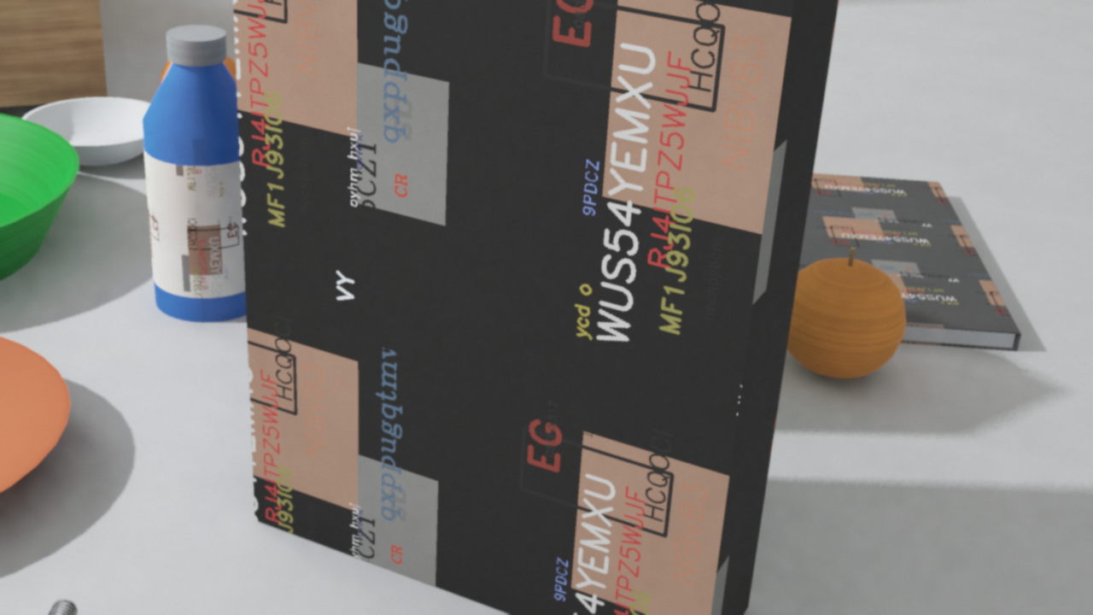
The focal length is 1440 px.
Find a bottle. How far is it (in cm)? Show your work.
Pixel: (195, 181)
Edge pixels: (186, 26), (198, 321)
Apparent size = √((198 - 186)² + (321 - 26)²) = 295 px
Actual size ≈ 15.8 cm
Distance from the camera = focal length · actual size / apparent size = 1440 · 15.8 / 295 = 77.1 cm
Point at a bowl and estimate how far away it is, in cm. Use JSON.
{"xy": [96, 127], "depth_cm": 102.1}
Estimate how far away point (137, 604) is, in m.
0.569
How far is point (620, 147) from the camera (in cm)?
47.2
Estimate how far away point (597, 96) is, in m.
0.469
